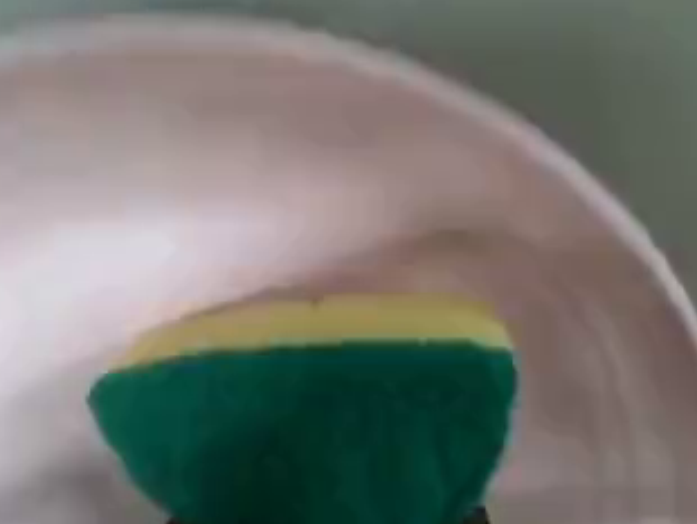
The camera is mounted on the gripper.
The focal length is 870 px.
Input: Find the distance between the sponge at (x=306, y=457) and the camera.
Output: Maybe 12.3 cm.
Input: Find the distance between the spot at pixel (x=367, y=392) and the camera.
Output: Maybe 12.3 cm.
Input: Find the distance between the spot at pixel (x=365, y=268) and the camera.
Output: Maybe 16.0 cm.
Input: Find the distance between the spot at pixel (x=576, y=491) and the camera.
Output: Maybe 17.0 cm.
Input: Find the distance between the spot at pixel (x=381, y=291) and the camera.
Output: Maybe 15.5 cm.
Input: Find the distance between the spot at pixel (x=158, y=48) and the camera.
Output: Maybe 13.0 cm.
